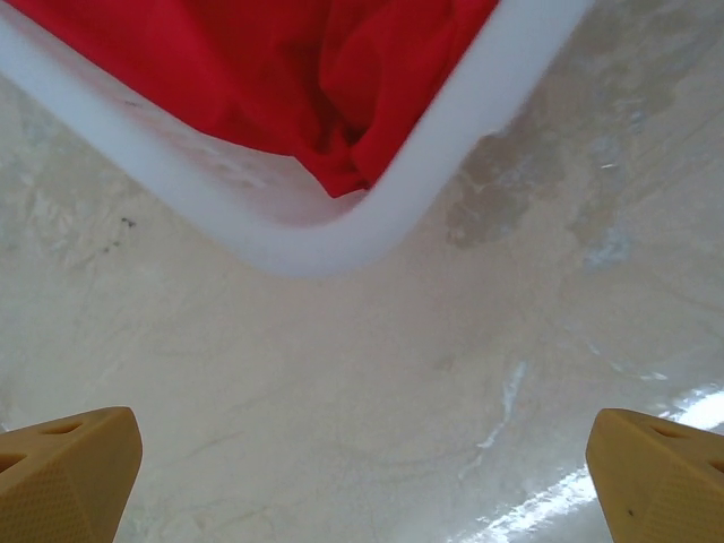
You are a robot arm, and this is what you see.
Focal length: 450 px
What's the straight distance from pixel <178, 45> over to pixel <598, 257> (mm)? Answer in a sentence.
It's about 181 mm.

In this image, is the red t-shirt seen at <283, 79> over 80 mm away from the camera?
Yes

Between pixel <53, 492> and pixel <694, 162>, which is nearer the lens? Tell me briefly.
Looks like pixel <53, 492>.

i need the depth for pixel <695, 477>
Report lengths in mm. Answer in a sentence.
Pixel <695, 477> sits about 65 mm away.

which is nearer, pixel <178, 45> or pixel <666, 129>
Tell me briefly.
Closer: pixel <178, 45>

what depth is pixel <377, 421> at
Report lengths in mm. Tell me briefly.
Estimated at 221 mm.

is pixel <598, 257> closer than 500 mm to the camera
Yes

